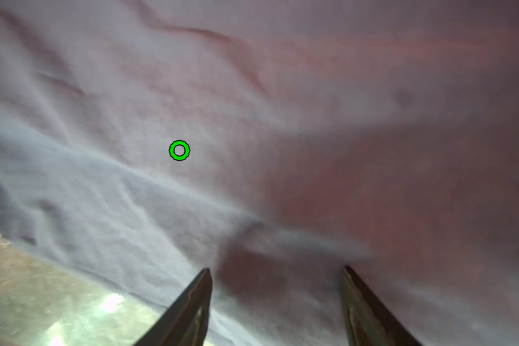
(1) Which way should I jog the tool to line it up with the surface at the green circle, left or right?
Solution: left
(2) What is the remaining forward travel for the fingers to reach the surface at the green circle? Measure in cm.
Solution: 2.8 centimetres
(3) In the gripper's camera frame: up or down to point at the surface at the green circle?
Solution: up
